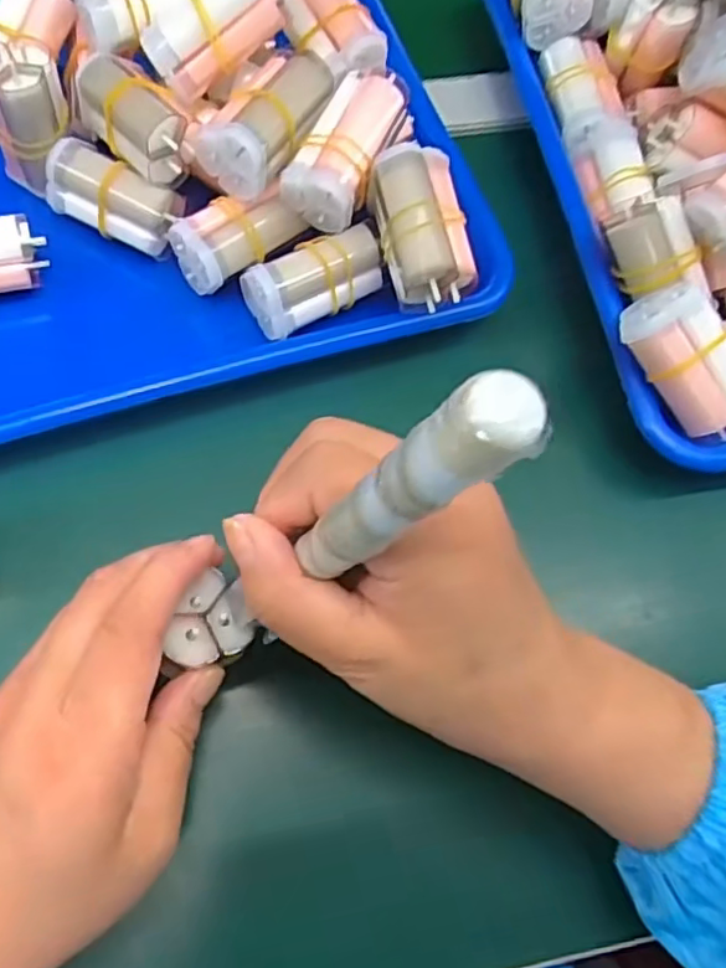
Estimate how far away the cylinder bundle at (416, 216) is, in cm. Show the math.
Edge pixels: (396, 144), (441, 305)
Actual size ≈ 7.3 cm
Apparent size = √((441 − 396)² + (305 − 144)²) = 167 px
Focal length ≈ 740 px
Distance from the camera = focal length × actual size ÷ apparent size = 740 × 7.3 ÷ 167 = 32.3 cm
